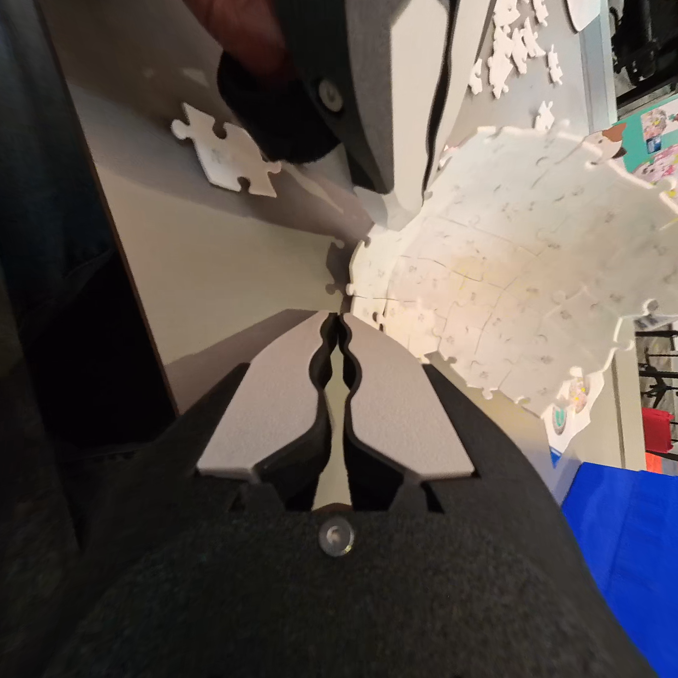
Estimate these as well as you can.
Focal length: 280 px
From the camera, how far is point column 337, row 79? Use cm. Leave out the unit. 5.6
I'm trying to figure out if point column 155, row 226 or point column 430, row 180 is closer to the camera. Which? point column 155, row 226
How far back from the lens is point column 378, row 338? Use cm. Leave out the unit. 10.7
Can you tell me which is farther away, point column 320, row 299 or point column 626, row 611? point column 626, row 611
i need the depth for point column 544, row 234
Use cm. Leave out the unit. 13.8
How far is point column 337, row 79 located from point column 320, row 299? Use cm. Leave out the unit. 9.4
Distance from point column 430, row 180 to point column 378, row 338? Use cm. Leave out the unit. 7.6
Could you work out the distance between point column 626, row 611 and point column 155, row 226? Use cm. Leave out the unit. 40.1
